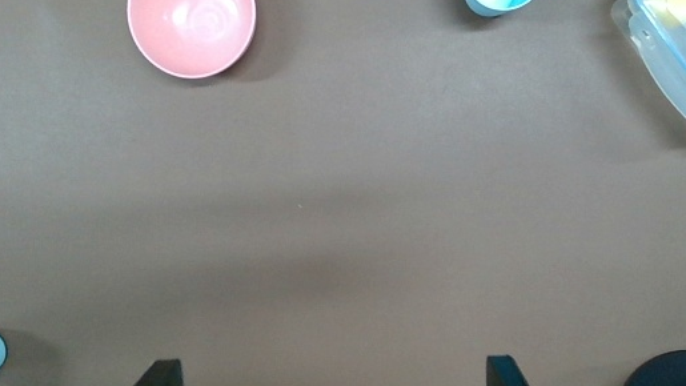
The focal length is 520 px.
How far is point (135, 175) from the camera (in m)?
0.603
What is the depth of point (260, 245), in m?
0.602
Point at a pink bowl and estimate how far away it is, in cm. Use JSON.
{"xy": [191, 0], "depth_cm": 56.2}
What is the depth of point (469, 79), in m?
0.567
